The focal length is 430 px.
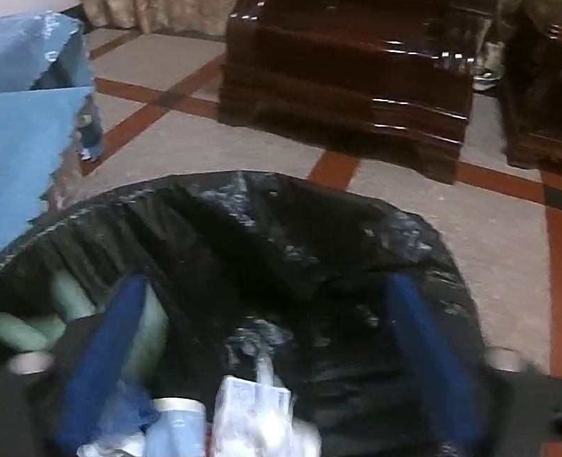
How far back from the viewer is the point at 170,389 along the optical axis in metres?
0.354

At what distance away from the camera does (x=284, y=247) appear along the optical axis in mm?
348

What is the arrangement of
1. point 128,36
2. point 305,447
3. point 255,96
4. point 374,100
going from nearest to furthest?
point 305,447, point 374,100, point 255,96, point 128,36

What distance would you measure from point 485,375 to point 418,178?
1.229m

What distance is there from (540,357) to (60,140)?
38.07 inches

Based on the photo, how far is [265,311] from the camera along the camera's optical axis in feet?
1.297

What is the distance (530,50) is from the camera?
4.515 ft

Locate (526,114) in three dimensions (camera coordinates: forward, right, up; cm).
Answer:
(121.9, 81.3, 34.3)

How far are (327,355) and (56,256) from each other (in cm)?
22.4

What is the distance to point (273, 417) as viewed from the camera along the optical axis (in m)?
0.298

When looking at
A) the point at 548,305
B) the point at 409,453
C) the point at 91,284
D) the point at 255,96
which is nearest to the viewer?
the point at 409,453

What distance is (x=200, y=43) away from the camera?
208.3 centimetres

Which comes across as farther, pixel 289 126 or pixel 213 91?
pixel 213 91

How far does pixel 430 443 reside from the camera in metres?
0.192

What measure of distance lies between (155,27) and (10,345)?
2398 mm

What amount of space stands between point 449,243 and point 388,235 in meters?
0.844

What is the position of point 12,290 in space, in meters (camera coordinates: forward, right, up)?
(0.276, -0.197, -0.053)

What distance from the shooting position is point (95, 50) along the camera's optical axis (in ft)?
6.666

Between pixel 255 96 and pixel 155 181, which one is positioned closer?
pixel 155 181

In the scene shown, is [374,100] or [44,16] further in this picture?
[374,100]

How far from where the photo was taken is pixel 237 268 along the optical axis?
0.371 meters

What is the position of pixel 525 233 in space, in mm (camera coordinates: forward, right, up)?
(1069, 681, -37)

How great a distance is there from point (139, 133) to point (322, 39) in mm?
706
